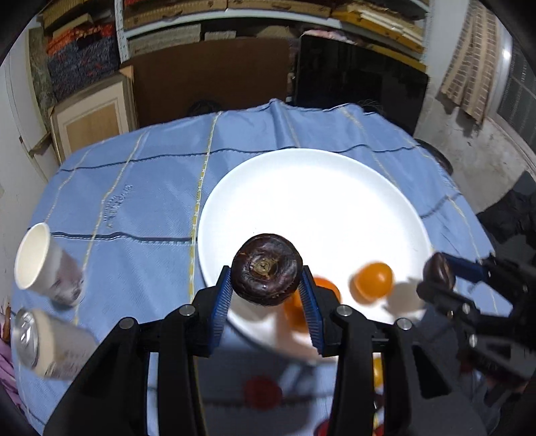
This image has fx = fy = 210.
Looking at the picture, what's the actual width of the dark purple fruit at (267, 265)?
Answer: roughly 1.5 inches
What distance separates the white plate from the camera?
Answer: roughly 9.5 inches
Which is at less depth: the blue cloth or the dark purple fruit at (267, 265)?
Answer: the dark purple fruit
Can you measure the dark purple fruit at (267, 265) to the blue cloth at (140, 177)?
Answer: roughly 10.7 inches
